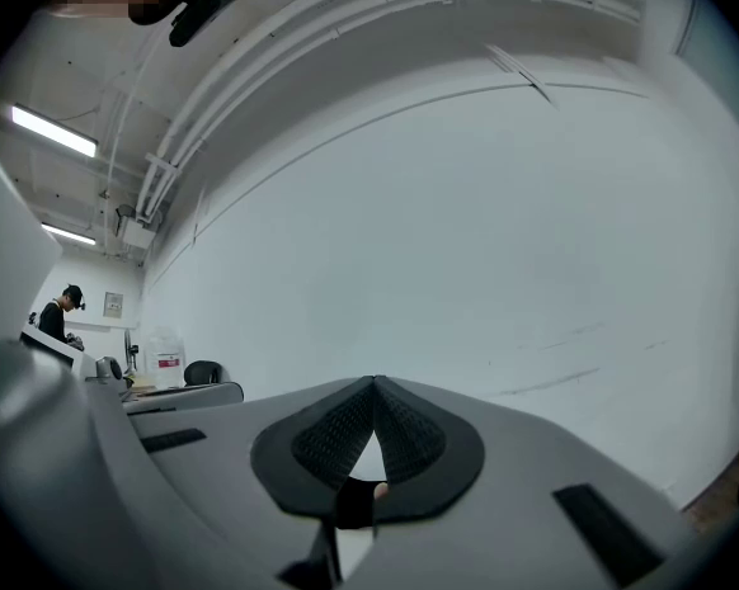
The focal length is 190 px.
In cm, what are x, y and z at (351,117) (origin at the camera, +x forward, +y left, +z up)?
(72.1, 9.2, 86.7)

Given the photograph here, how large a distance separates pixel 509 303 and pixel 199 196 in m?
2.639

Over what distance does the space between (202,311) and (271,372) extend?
0.827 m

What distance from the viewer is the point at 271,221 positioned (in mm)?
835

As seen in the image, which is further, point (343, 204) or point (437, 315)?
point (343, 204)

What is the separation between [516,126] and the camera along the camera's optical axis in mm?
425

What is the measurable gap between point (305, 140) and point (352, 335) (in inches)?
40.61

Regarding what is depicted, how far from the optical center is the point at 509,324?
42.9cm

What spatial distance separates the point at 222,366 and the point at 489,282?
1311 millimetres

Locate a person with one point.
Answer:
(56, 316)

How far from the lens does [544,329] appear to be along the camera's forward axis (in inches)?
15.31

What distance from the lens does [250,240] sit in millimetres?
894

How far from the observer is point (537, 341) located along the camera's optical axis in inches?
15.50

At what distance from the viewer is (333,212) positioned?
0.684m

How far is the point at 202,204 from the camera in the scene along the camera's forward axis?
1.414 metres

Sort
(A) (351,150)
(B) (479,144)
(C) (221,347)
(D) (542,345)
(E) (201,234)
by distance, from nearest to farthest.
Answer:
(D) (542,345)
(B) (479,144)
(A) (351,150)
(C) (221,347)
(E) (201,234)

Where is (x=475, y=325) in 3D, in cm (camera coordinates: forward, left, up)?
(46.7, -27.7, -8.3)

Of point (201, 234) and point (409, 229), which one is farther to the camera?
point (201, 234)
